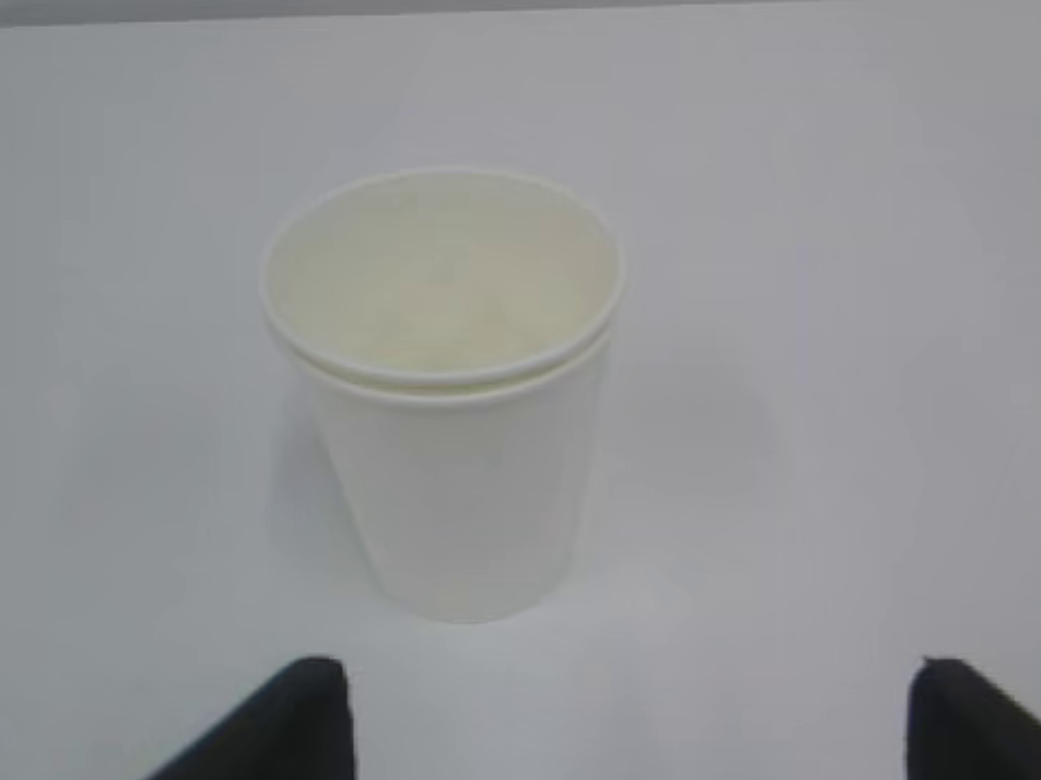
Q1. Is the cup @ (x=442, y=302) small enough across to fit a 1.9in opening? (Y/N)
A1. N

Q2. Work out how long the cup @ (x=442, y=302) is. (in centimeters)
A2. 10.7

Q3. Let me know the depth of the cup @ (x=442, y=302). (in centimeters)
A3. 25.4

